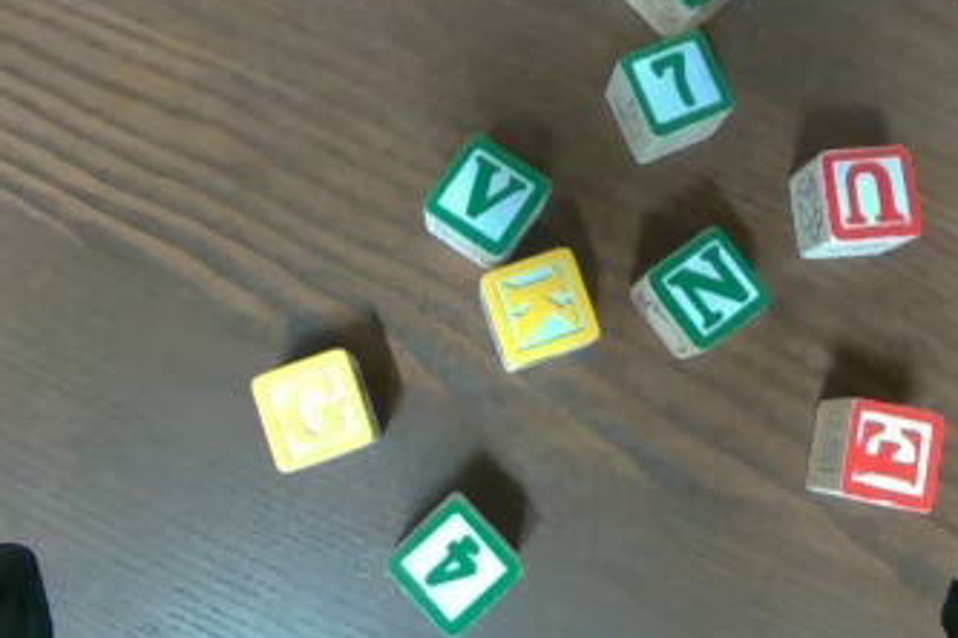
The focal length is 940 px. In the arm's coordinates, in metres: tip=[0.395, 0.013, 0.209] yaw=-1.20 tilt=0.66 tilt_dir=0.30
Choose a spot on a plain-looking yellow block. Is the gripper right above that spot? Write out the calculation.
Plain-looking yellow block: pixel (306, 395)
Going straight down, the gripper lands at: (454, 508)
Gap right in the picture ≈ -0.045 m
Gap up in the picture ≈ 0.034 m
Picture right, in the arm's axes = (cos(yaw), sin(yaw)) = (cos(-1.20), sin(-1.20)) = (0.362, -0.932)
Picture up, in the arm's axes = (-sin(yaw), cos(yaw)) = (0.932, 0.362)
Move = gap right × picture right + gap up × picture up = -0.045 × (0.362, -0.932) + 0.034 × (0.932, 0.362) = (0.015, 0.054) m
Target = tip + move = (0.395, 0.013) + (0.015, 0.054) = (0.410, 0.067) m
Length of the move = √(0.015² + 0.054²) = 0.056 m
Lined up (within 0.02 m)? 0.056 ≥ 0.02, so no
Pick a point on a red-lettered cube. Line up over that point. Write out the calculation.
Red-lettered cube: pixel (876, 455)
Going straight down, the gripper lands at: (454, 508)
Gap right in the picture ≈ 0.127 m
Gap up in the picture ≈ 0.016 m
Picture right, in the arm's axes = (cos(yaw), sin(yaw)) = (cos(-1.20), sin(-1.20)) = (0.362, -0.932)
Picture up, in the arm's axes = (-sin(yaw), cos(yaw)) = (0.932, 0.362)
Move = gap right × picture right + gap up × picture up = 0.127 × (0.362, -0.932) + 0.016 × (0.932, 0.362) = (0.061, -0.113) m
Target = tip + move = (0.395, 0.013) + (0.061, -0.113) = (0.456, -0.100) m
Length of the move = √(0.061² + (-0.113)²) = 0.128 m
Lined up to begin with (within 0.02 m)? 0.128 ≥ 0.02, so no
